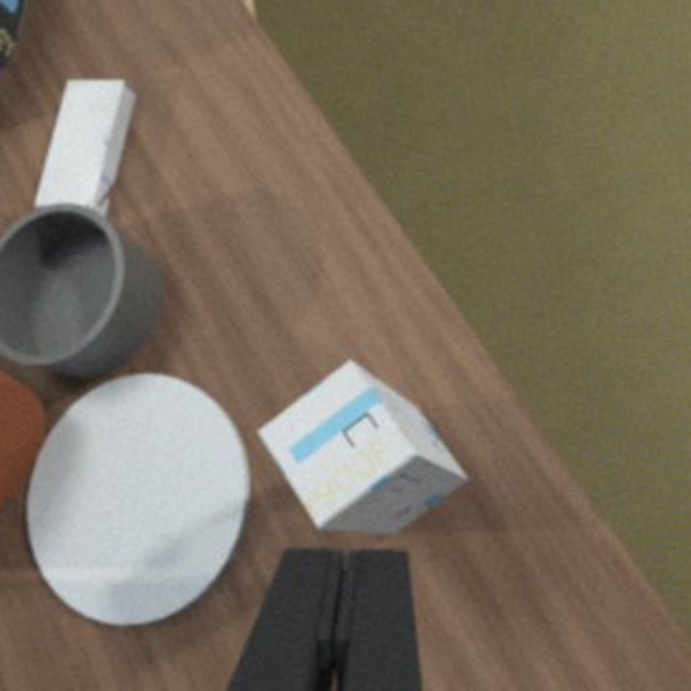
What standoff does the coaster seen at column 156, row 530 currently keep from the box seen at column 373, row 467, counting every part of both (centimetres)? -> 3.9 cm.
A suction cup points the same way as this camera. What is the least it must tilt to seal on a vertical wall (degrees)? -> 67°.
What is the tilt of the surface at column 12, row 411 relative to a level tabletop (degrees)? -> 90°.
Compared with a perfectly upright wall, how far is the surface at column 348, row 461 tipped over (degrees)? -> 90°.
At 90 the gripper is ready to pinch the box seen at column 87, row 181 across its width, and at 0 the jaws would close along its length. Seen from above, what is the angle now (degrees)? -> 81°.
